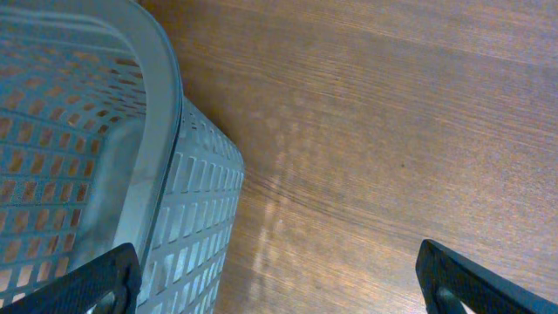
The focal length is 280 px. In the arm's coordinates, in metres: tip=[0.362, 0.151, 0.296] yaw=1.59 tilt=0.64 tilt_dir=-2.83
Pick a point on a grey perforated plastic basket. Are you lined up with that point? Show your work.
Grey perforated plastic basket: at (123, 167)
Spot straight below the gripper: (325, 215)
Error right in the image ≈ -0.305 m
Error up in the image ≈ 0.068 m
Image right, in the arm's axes = (cos(yaw), sin(yaw)) = (cos(1.59), sin(1.59)) = (-0.019, 1.000)
Image up, in the arm's axes = (-sin(yaw), cos(yaw)) = (-1.000, -0.019)
Move = error right × image right + error up × image up = -0.305 × (-0.019, 1.000) + 0.068 × (-1.000, -0.019) = (-0.062, -0.306) m
New position = tip + move = (0.362, 0.151) + (-0.062, -0.306) = (0.300, -0.155) m
Distance to move = √((-0.062)² + (-0.306)²) = 0.312 m
Lined up (within 0.02 m)? 0.312 ≥ 0.02, so no
